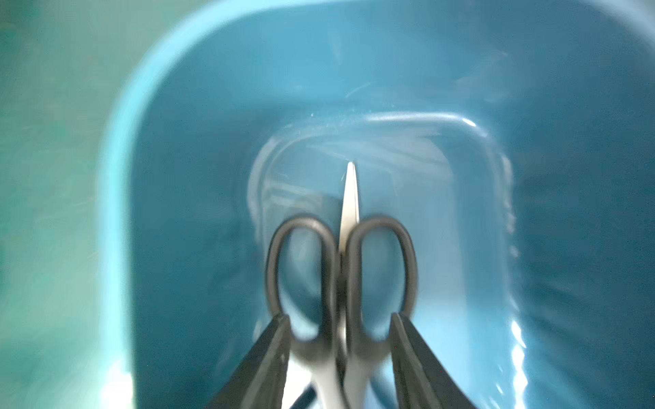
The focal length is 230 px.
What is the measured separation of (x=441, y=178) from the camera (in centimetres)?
12.4

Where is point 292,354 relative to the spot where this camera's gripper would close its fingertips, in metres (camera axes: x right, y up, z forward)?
(-0.021, -0.013, 0.009)

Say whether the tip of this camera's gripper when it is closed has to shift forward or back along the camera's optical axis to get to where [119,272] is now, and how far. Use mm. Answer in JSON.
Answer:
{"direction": "back", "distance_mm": 36}

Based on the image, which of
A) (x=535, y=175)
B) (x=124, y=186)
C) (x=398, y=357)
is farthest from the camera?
(x=535, y=175)

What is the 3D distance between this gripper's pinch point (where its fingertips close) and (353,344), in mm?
14

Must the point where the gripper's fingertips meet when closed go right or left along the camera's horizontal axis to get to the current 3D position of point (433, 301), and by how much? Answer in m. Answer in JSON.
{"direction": "right", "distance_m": 0.052}

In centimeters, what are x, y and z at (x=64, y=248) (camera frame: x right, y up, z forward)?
(-14.4, -2.3, 12.5)

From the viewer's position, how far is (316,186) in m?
0.123

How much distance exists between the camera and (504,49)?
8.6 cm

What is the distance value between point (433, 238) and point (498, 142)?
0.191ft

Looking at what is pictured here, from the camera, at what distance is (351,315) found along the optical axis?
10.7 cm

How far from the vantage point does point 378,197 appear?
124 millimetres

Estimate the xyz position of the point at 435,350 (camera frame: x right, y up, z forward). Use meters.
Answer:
(0.058, -0.074, 0.123)

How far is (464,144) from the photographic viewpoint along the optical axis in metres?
0.123

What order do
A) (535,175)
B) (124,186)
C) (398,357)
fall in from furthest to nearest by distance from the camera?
(535,175)
(398,357)
(124,186)

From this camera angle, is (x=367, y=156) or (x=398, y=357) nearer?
(x=398, y=357)

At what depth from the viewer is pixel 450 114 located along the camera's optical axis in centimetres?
12.1

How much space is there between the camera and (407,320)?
3.46 inches

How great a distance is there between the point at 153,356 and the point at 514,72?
15.8 centimetres

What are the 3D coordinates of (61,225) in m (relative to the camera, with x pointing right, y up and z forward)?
(-0.146, -0.012, 0.125)

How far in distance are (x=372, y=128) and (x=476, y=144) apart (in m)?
0.057

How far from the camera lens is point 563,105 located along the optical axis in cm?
9.0

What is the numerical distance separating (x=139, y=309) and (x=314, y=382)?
0.257 feet

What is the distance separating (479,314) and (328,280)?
0.085 metres

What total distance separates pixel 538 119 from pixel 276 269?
13.7 centimetres

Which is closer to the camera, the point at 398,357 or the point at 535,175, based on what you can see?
the point at 398,357
